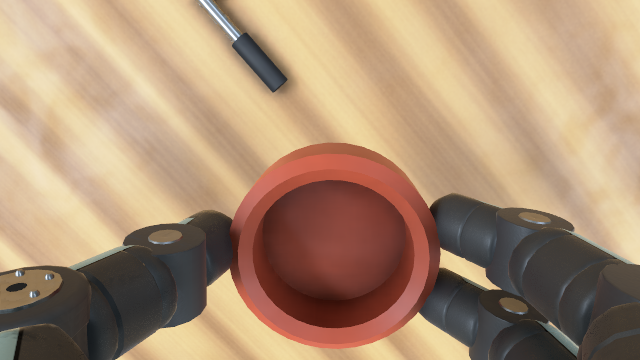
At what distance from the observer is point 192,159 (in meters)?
0.255

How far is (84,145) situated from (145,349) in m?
0.155

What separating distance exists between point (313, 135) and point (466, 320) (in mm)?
146

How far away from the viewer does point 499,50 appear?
0.227m

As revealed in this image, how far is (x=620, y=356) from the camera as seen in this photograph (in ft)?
0.211

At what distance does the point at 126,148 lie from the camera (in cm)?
25.6

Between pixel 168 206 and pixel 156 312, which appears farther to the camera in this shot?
pixel 168 206

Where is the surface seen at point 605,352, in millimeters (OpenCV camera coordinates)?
(49, 30, 69)

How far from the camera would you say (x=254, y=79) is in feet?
0.787

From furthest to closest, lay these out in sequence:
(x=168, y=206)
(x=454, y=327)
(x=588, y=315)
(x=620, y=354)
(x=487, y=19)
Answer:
(x=168, y=206)
(x=487, y=19)
(x=454, y=327)
(x=588, y=315)
(x=620, y=354)

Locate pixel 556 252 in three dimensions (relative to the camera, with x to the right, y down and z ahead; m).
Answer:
(0.060, 0.019, 0.101)

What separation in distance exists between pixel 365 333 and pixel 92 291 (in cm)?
9.4

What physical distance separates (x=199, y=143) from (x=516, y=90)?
0.195 m

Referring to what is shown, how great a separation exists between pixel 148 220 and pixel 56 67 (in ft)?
0.361

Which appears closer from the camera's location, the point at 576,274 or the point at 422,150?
the point at 576,274

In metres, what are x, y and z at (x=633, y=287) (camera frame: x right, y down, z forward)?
(0.064, 0.022, 0.081)

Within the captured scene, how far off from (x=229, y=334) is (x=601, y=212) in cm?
26.1

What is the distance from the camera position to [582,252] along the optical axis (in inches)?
3.84

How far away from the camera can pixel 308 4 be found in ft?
0.745

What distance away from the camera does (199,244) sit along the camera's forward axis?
0.120 metres

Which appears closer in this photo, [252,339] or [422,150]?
[422,150]

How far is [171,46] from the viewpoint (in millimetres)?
238

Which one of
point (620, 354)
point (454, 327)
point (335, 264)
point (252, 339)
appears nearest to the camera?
point (620, 354)
